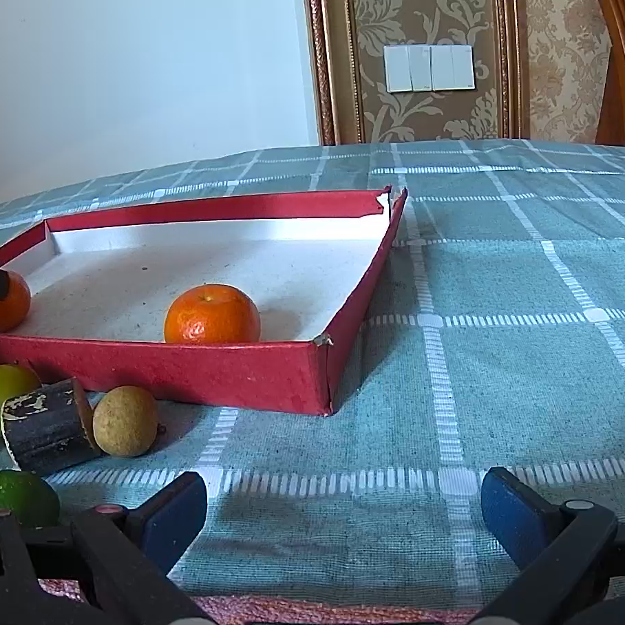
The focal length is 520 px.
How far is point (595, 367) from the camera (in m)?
0.215
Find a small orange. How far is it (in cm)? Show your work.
Pixel: (213, 312)
Edge pixels: (166, 313), (258, 313)
Apparent size = 258 − 166 = 92 px
Physical size ≈ 4.2 cm
Depth = focal length × physical size / apparent size = 520 × 4.2 / 92 = 23.7 cm
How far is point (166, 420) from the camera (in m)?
0.210
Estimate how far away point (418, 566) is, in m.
0.143
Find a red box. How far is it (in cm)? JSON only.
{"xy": [107, 272], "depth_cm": 35.3}
